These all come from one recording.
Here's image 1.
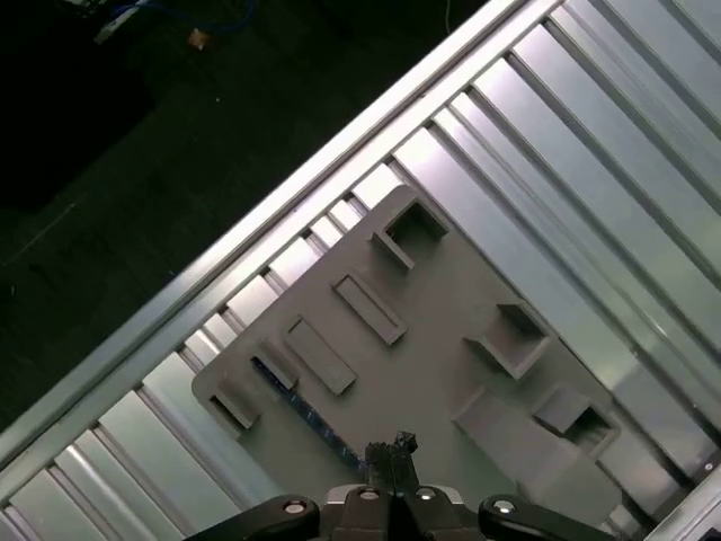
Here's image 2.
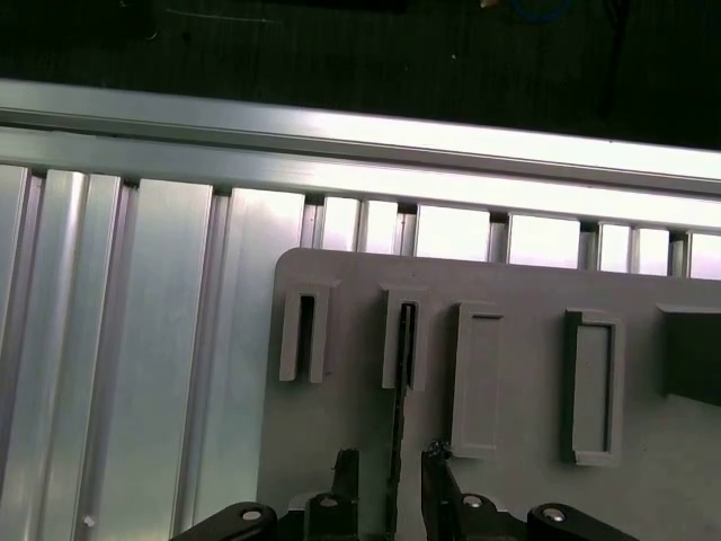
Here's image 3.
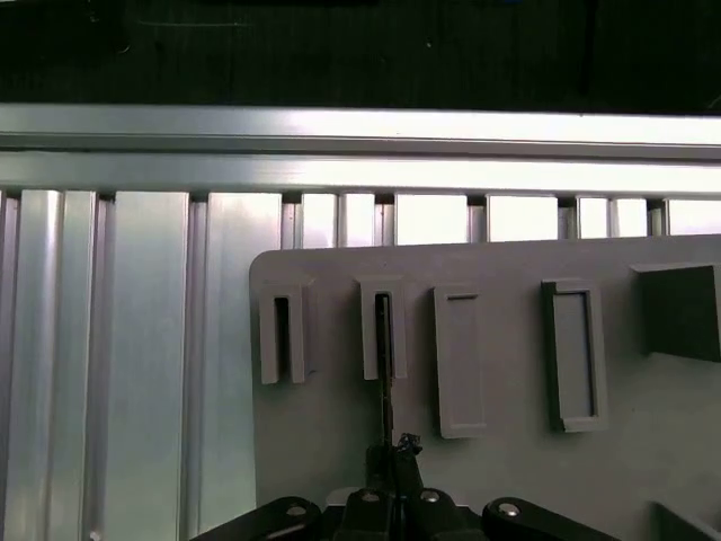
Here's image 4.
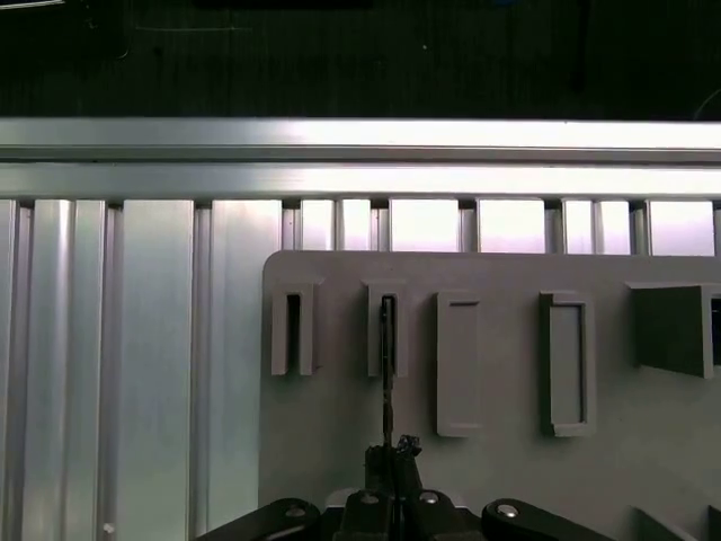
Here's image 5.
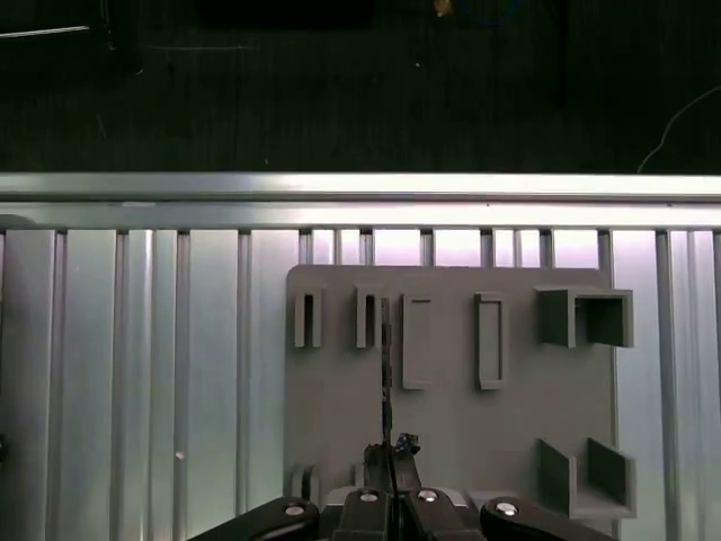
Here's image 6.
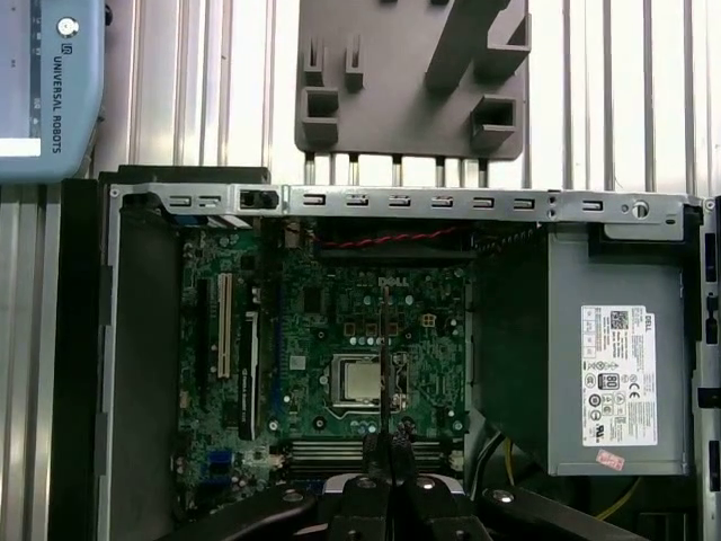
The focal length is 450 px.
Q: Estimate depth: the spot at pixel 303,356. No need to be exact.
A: 38 centimetres
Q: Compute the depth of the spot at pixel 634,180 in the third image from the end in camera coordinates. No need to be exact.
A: 21 centimetres
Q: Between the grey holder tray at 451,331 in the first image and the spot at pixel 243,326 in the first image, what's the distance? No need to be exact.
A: 14 centimetres
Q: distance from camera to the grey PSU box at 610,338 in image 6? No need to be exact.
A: 25 centimetres
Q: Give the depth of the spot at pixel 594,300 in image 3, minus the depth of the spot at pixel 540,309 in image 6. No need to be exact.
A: -9 centimetres
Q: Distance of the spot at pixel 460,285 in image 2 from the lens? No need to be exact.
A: 18 centimetres
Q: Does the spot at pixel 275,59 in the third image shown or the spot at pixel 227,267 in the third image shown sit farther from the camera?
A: the spot at pixel 275,59 in the third image shown
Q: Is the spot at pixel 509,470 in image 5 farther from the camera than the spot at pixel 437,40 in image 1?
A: no
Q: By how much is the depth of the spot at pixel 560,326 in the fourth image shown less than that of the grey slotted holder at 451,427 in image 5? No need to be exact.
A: 10 centimetres
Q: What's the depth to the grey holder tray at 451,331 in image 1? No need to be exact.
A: 31 centimetres
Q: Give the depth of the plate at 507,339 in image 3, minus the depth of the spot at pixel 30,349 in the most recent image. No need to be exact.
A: -21 centimetres
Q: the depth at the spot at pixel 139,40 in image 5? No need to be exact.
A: 112 centimetres
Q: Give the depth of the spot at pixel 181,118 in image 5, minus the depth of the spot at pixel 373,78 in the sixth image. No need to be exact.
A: 71 centimetres
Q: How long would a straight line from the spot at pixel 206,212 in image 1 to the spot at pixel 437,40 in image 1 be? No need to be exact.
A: 76 centimetres
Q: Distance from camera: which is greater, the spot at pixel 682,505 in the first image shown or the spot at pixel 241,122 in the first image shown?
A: the spot at pixel 241,122 in the first image shown
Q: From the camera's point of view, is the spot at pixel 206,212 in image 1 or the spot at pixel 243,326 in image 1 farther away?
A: the spot at pixel 206,212 in image 1
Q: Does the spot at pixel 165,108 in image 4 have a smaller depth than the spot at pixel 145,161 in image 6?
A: no
